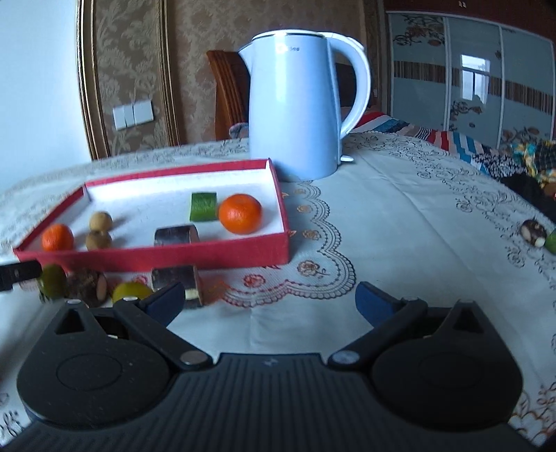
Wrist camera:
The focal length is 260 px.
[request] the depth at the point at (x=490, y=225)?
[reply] 244 millimetres
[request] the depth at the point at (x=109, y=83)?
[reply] 772 millimetres
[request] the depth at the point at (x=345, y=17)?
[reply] 1759 millimetres
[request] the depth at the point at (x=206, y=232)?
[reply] 264 millimetres
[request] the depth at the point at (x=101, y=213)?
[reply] 268 millimetres
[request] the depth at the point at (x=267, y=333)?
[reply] 159 millimetres
